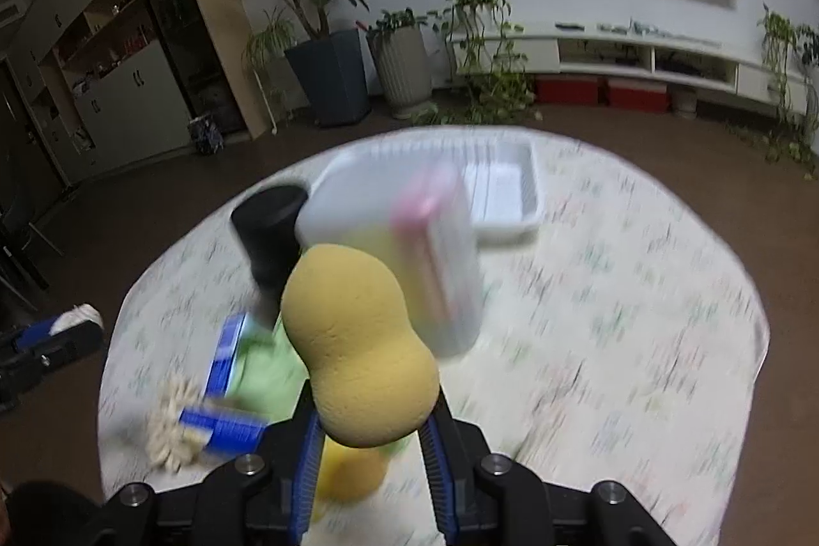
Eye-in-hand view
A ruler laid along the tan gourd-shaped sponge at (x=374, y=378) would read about 0.056 m.
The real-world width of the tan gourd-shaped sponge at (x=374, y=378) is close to 0.030 m.
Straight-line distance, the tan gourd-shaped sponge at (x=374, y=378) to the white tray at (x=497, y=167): 0.443 m.
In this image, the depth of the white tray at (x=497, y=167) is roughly 0.464 m.
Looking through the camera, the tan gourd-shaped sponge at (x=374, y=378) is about 0.093 m away.
